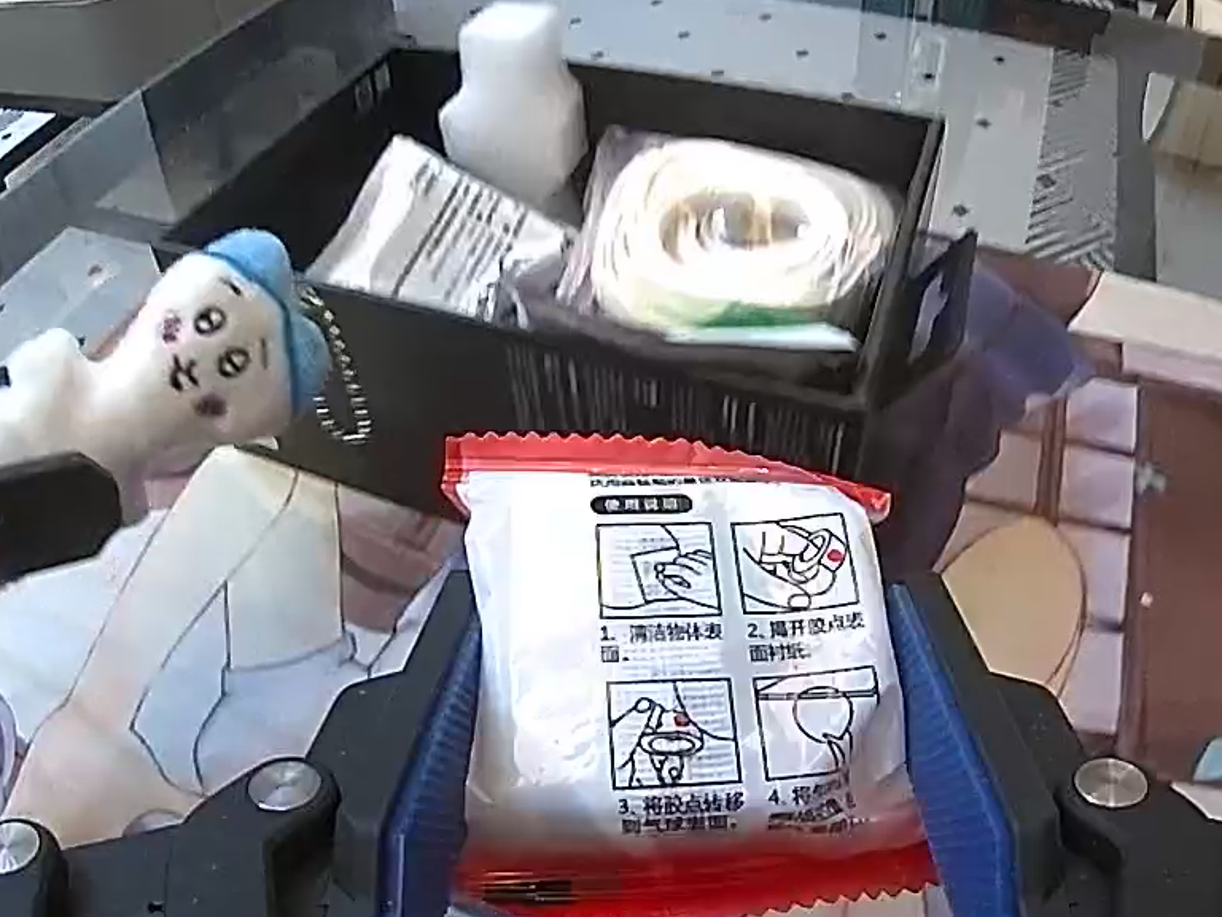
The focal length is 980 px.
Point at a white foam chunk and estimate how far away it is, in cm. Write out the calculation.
Position in the image: (509, 104)
Opposite edges: (448, 99), (584, 116)
Span in pixels = √((584 − 448)² + (116 − 99)²) = 137 px
Real span ≈ 4.0 cm
Distance = focal length × real span ÷ span in pixels = 980 × 4.0 ÷ 137 = 28.6 cm
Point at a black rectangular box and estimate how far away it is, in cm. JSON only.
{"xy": [697, 374], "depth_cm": 18.0}
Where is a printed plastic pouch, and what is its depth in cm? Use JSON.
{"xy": [443, 231], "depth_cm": 25.8}
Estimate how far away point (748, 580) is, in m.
0.110
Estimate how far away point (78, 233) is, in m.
0.362
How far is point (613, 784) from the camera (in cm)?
9.6
